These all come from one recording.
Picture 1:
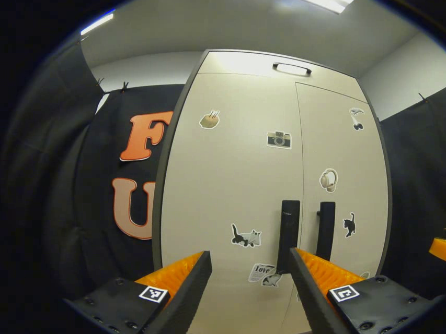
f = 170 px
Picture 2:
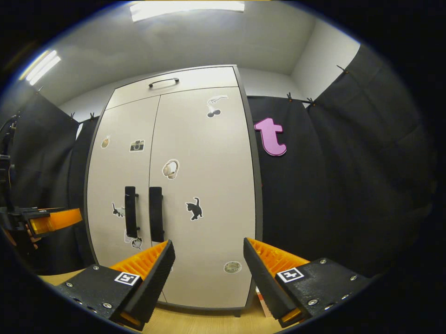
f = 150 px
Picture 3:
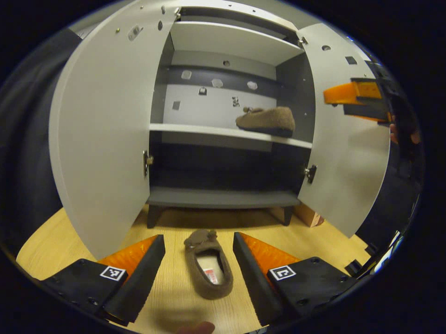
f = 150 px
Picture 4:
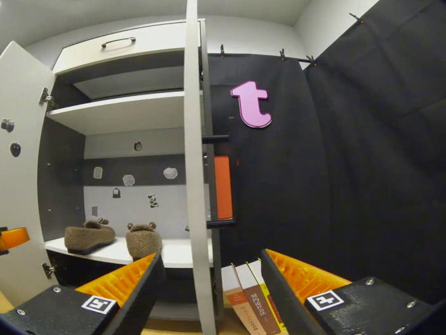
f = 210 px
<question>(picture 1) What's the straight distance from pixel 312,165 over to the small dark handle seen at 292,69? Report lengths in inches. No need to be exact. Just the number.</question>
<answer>13</answer>
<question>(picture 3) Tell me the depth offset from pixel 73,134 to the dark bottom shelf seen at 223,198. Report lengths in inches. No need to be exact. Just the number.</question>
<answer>13</answer>
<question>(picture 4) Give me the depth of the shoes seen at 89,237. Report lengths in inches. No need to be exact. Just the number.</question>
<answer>17</answer>
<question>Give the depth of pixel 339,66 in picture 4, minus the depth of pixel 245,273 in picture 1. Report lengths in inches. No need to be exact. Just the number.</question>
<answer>19</answer>
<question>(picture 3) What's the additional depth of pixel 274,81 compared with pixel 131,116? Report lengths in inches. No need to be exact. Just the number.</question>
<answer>15</answer>
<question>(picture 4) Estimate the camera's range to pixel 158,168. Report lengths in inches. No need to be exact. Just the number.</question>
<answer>28</answer>
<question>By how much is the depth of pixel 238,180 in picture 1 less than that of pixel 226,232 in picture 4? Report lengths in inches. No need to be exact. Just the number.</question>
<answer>21</answer>
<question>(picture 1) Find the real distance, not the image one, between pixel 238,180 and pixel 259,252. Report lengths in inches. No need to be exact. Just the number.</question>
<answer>6</answer>
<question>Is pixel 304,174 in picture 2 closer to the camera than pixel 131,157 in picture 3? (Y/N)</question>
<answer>N</answer>
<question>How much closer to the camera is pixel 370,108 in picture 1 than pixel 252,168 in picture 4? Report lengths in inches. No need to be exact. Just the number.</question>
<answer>21</answer>
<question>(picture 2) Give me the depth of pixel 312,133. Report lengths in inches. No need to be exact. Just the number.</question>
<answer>31</answer>
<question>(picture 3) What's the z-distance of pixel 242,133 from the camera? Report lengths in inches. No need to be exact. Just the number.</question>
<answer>14</answer>
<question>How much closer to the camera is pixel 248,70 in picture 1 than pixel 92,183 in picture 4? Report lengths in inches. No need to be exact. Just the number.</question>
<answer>12</answer>
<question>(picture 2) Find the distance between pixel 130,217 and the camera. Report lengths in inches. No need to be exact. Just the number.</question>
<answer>11</answer>
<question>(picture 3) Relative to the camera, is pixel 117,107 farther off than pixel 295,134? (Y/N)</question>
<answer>N</answer>
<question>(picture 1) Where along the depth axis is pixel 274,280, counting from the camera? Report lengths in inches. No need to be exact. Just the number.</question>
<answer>9</answer>
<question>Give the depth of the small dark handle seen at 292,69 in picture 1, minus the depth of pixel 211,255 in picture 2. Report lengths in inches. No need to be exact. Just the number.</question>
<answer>4</answer>
